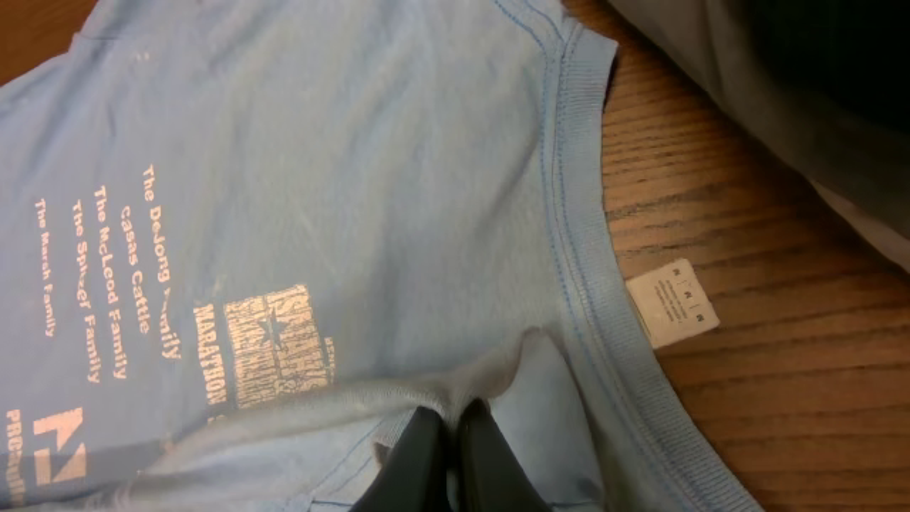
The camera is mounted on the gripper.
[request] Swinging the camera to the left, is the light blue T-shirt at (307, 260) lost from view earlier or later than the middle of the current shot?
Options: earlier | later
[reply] later
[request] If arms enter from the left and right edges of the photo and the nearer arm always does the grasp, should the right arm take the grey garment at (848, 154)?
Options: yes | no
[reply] yes
